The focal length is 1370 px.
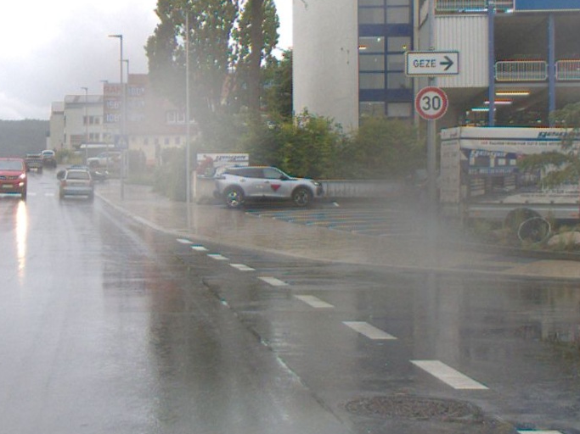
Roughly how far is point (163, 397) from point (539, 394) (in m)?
17.5

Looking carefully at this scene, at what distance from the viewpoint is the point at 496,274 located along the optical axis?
864 inches

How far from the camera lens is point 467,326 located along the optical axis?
86.7 feet

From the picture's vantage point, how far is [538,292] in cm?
2552

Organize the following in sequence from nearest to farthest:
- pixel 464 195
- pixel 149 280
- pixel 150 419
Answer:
pixel 150 419 < pixel 464 195 < pixel 149 280

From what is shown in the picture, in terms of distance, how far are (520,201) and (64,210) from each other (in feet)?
141

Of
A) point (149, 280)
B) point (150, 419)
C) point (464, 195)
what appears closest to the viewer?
point (150, 419)

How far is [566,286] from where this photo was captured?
78.9ft

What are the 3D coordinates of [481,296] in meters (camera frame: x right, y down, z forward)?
(3.65, 1.44, 26.95)

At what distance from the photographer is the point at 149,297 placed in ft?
229

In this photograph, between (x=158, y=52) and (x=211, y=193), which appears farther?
(x=158, y=52)

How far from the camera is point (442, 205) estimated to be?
28.1 metres

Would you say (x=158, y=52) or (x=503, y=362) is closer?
(x=503, y=362)

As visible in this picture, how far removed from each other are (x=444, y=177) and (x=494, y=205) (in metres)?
1.45

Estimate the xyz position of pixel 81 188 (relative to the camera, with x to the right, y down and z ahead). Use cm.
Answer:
(-1026, -134, 6706)

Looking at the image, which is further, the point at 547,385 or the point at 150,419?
the point at 547,385

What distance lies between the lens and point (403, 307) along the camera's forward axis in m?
25.9

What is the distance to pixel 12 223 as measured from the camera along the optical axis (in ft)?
220

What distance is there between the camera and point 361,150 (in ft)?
193

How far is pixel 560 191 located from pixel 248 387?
18.5 meters

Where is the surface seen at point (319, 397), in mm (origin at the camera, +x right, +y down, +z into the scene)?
(187, 1148, 9247)

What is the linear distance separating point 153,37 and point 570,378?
1898 inches

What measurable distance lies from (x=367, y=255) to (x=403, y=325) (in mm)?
1386
